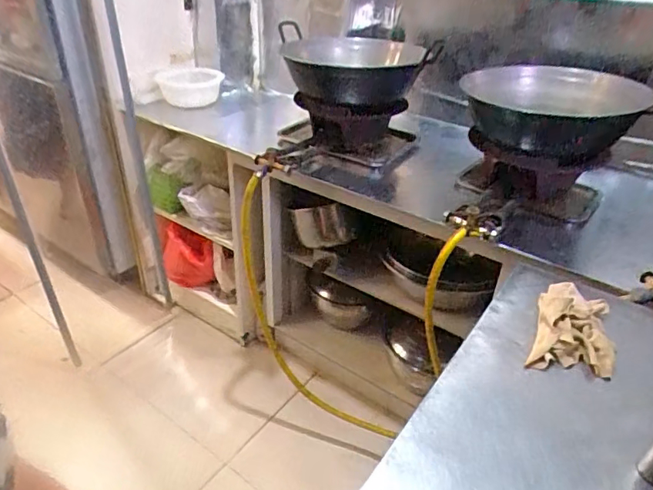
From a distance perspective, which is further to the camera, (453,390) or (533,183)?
(533,183)

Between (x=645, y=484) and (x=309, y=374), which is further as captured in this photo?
(x=309, y=374)

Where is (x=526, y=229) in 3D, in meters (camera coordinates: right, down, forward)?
(0.404, -0.030, 1.009)

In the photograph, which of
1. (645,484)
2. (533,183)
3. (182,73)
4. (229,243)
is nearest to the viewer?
(645,484)

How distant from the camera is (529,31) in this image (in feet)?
4.68

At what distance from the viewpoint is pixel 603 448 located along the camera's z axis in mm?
609

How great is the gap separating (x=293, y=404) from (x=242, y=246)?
0.51m

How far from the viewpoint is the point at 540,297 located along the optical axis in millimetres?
799

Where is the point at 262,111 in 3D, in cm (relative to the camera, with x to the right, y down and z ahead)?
(-19.2, -40.4, 150.7)

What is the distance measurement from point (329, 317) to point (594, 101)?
0.98 meters

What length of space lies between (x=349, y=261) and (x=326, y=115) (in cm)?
41.2

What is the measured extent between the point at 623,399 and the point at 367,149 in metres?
0.91

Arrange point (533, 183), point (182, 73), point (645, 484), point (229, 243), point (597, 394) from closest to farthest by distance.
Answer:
point (645, 484) → point (597, 394) → point (533, 183) → point (182, 73) → point (229, 243)

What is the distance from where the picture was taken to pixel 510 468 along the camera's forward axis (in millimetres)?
589

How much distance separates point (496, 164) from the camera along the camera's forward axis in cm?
114.8

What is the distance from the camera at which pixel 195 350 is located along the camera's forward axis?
1.72 meters

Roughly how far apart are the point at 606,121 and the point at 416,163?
46.5 cm

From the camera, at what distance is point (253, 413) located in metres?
1.56

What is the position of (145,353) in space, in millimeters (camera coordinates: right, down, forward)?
(-609, 364, 1675)

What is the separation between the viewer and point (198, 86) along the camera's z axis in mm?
1373

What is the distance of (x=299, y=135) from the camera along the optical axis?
4.373 ft

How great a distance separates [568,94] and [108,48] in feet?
4.06

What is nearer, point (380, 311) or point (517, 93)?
point (517, 93)
